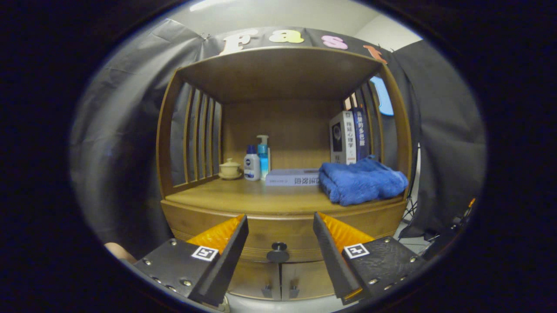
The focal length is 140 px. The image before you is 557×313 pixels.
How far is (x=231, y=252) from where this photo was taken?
0.078m

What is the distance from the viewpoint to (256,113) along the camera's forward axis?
56.6 centimetres

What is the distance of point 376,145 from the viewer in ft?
1.068

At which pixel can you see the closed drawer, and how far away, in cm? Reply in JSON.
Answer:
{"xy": [278, 237], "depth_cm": 20.8}

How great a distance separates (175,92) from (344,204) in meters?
0.490

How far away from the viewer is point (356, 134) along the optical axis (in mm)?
376

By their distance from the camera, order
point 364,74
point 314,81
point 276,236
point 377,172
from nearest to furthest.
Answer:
point 276,236, point 377,172, point 364,74, point 314,81

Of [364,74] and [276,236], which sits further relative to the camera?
[364,74]

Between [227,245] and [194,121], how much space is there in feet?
1.471

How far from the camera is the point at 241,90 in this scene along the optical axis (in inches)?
17.08

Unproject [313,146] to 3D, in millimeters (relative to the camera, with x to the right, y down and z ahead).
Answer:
(124, -73, 559)

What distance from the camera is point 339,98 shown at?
506 millimetres

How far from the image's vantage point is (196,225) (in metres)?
0.218

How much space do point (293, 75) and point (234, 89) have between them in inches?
8.52

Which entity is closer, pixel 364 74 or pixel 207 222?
pixel 207 222

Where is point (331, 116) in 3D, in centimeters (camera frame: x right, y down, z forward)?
(20.5, -22.1, 54.6)

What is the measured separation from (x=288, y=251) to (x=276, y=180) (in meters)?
0.235

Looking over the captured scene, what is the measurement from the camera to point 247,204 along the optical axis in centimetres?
25.9
